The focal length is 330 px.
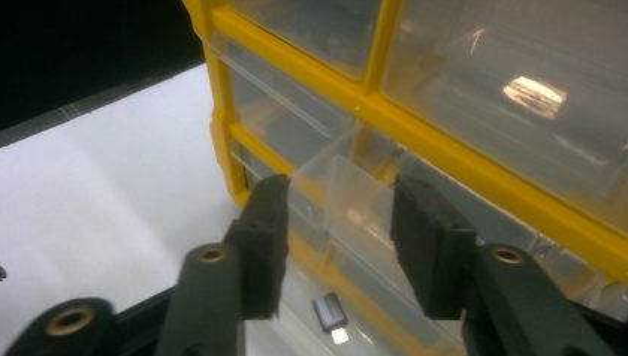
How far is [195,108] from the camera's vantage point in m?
0.459

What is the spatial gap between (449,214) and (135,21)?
565mm

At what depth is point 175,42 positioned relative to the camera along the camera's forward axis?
20.82 inches

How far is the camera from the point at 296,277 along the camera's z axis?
316 mm

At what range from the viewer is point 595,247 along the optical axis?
115 millimetres

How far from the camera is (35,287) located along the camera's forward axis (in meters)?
0.291

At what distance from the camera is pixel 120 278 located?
0.302 metres

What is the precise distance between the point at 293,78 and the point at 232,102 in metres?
0.092

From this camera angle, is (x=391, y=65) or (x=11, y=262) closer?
(x=391, y=65)

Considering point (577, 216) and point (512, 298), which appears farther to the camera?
point (577, 216)

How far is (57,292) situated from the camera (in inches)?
11.42

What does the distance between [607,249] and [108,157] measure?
17.83 inches

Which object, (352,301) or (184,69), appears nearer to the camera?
(352,301)

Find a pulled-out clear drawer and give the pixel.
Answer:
(343, 187)

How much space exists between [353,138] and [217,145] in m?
0.177

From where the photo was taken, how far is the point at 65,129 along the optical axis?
16.34 inches

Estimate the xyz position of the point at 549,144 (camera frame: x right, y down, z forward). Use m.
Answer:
(0.088, -0.013, 0.121)

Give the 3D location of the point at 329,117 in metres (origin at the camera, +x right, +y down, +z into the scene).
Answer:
(0.008, -0.032, 0.173)
